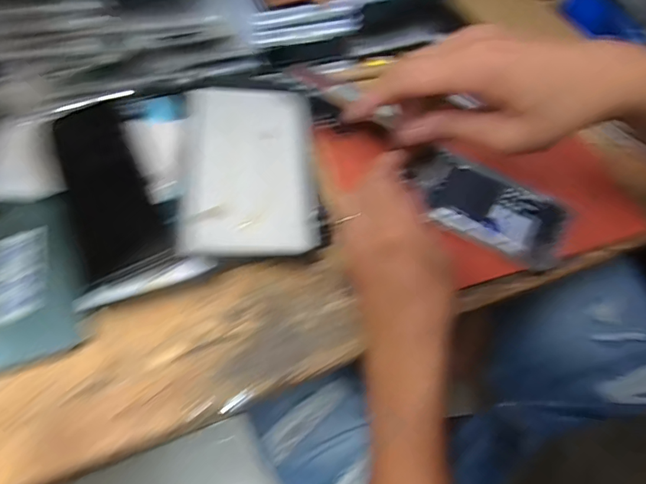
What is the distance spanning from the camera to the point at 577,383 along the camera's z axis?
472 mm

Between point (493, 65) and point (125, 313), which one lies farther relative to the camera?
point (125, 313)

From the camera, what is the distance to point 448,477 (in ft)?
1.041

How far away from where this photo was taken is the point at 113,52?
15.10 inches

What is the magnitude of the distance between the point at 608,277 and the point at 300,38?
0.392m

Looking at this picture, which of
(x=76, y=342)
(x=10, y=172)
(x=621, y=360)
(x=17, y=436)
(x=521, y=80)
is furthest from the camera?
(x=621, y=360)

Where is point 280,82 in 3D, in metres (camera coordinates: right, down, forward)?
(-0.038, -0.142, 0.418)

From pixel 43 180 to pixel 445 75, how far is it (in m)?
0.322

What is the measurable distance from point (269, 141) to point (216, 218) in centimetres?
8.3

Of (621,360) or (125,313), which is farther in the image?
(621,360)

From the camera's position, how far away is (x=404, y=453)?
0.310m

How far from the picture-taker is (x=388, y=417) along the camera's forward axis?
0.329 m

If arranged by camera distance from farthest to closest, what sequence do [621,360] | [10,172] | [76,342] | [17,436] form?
[621,360]
[10,172]
[76,342]
[17,436]

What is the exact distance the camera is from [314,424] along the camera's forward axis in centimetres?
50.6

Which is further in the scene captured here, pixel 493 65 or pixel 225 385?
pixel 225 385

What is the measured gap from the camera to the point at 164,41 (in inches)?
15.46

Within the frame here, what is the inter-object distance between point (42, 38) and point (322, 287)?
28.8cm

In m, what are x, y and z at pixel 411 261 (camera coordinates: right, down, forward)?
(0.060, 0.013, 0.318)

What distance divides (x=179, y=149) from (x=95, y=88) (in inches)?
4.00

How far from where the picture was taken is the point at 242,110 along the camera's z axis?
1.314 ft

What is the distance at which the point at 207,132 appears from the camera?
1.288 ft

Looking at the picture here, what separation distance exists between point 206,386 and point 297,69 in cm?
31.0

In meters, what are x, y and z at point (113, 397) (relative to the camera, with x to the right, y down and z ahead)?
(-0.148, 0.110, 0.332)
